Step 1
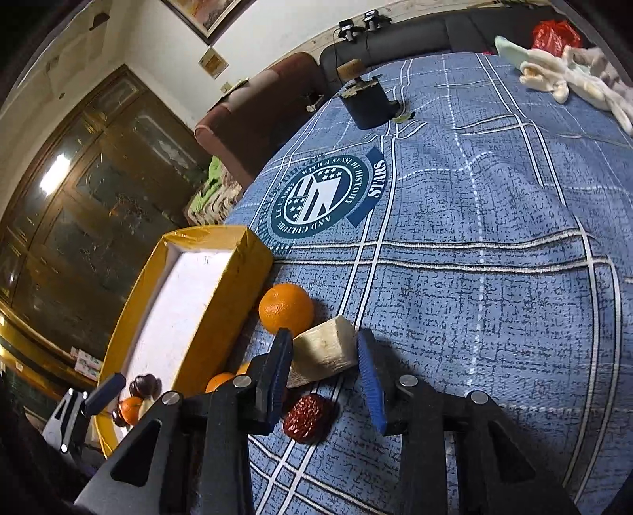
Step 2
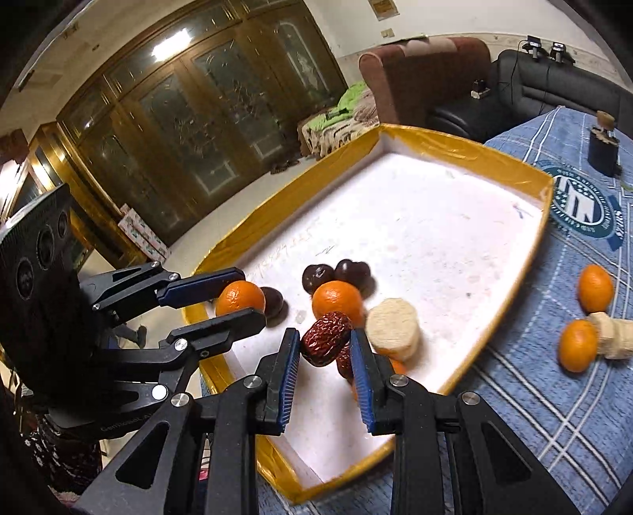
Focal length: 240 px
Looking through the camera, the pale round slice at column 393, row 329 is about 0.130 m away.
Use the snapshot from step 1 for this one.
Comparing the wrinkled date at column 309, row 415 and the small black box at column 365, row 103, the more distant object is the small black box.
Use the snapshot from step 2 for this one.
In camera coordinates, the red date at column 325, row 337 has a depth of 0.115 m.
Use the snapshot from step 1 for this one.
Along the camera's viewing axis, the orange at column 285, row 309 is 0.140 m out.
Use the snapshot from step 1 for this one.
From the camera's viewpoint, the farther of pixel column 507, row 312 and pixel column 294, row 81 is pixel column 294, row 81.
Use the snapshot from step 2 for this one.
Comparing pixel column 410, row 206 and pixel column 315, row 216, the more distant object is pixel column 315, row 216.
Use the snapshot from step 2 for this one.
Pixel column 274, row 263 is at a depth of 0.241 m.
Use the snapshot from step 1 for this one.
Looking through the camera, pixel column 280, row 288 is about 0.148 m away.
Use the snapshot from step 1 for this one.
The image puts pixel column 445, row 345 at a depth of 0.105 m.
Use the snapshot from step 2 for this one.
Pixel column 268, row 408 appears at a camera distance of 0.067 m.
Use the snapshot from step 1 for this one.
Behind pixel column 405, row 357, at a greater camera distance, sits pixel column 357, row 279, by 0.043 m.
